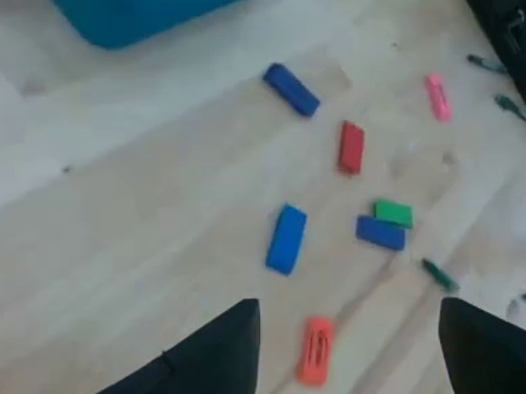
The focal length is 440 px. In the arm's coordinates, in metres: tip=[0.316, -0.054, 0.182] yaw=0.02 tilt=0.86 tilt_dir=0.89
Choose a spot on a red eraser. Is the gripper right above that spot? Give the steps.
Red eraser: at (353, 132)
Spot straight below the gripper: (139, 347)
Offset right in the image: about 0.163 m
Offset up in the image: about 0.188 m
Image right, in the arm's axes = (cos(yaw), sin(yaw)) = (cos(0.02), sin(0.02)) = (1.000, 0.020)
Image up, in the arm's axes = (-sin(yaw), cos(yaw)) = (-0.020, 1.000)
Move = offset right * image right + offset up * image up = 0.163 * (1.000, 0.020) + 0.188 * (-0.020, 1.000) = (0.159, 0.191) m
Target = tip + move = (0.316, -0.054) + (0.159, 0.191) = (0.475, 0.137) m
Length of the move = sqrt(0.159^2 + 0.191^2) = 0.249 m
Lined up (within 0.02 m)? 0.249 >= 0.02, so no
